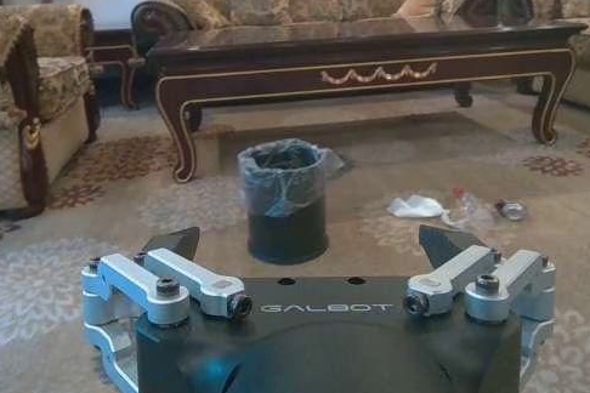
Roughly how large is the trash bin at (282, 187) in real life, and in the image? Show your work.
Physical size ≈ 34.5 cm
Endpoints: (282, 141), (282, 263)
Size in pixels = 263 − 141 = 122 px
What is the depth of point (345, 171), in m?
1.863
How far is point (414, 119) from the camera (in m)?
2.536
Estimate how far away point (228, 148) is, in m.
2.210
